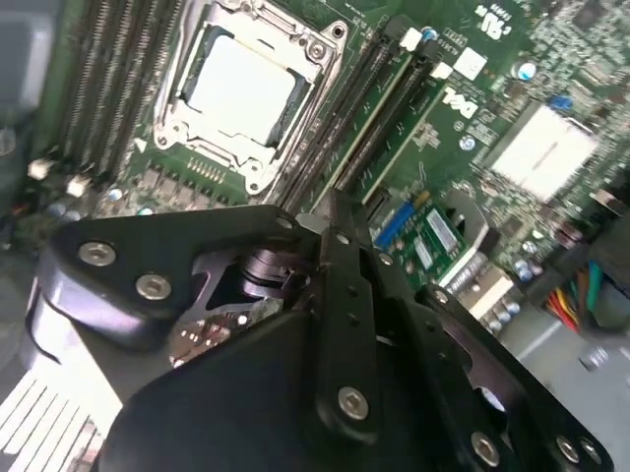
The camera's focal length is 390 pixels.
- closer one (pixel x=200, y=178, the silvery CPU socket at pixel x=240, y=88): the silvery CPU socket at pixel x=240, y=88
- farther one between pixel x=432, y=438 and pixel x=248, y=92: pixel x=248, y=92
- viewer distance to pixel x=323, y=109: 20.6 cm
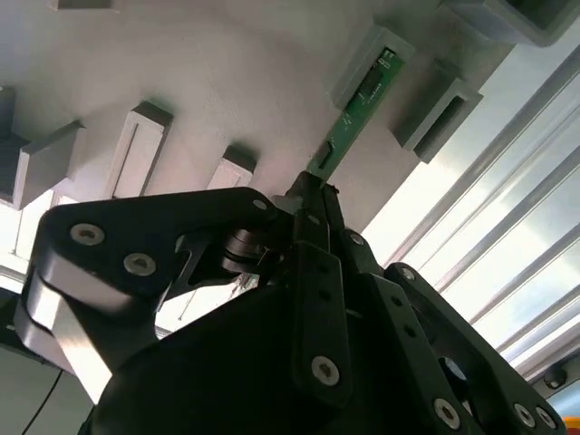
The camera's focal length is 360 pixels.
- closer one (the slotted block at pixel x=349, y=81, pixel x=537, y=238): the slotted block at pixel x=349, y=81
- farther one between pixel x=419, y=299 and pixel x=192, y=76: pixel x=192, y=76
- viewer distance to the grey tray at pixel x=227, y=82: 16.7 cm
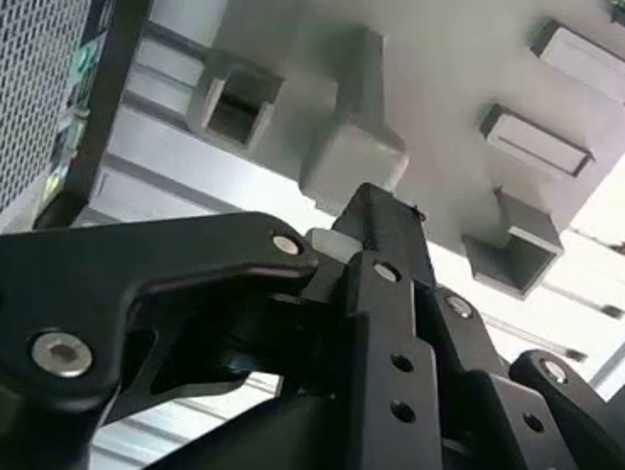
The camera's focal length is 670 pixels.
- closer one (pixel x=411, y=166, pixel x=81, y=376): pixel x=81, y=376
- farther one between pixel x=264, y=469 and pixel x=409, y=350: pixel x=409, y=350
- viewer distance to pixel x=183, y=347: 10.8 cm
